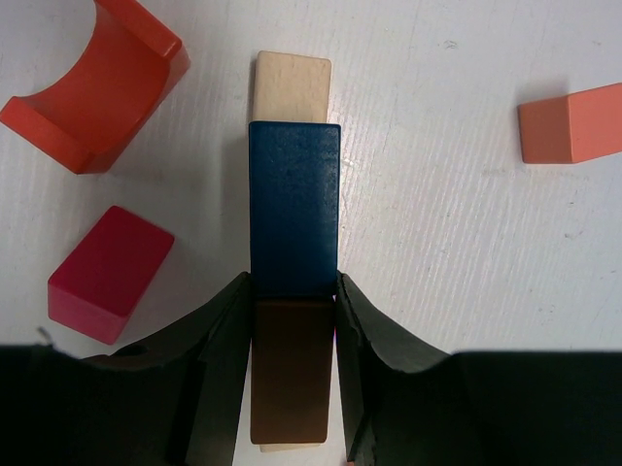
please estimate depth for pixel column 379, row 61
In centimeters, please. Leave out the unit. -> 17.0
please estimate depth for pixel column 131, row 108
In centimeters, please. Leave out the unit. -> 14.2
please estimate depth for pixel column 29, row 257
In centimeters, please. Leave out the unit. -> 15.8
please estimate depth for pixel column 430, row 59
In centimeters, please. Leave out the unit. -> 17.5
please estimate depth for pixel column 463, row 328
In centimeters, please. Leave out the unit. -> 20.5
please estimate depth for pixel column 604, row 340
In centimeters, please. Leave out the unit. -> 22.5
